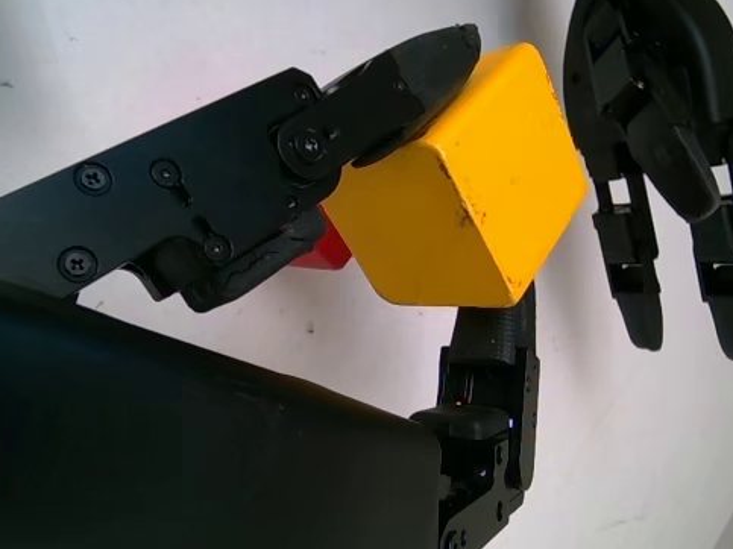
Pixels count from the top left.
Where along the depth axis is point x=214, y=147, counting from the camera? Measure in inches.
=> 3.2
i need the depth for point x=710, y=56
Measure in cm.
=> 26.5
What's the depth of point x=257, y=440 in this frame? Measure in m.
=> 0.067
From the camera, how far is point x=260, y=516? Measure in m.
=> 0.067
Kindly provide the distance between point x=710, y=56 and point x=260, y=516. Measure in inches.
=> 11.4
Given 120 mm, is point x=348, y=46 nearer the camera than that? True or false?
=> false
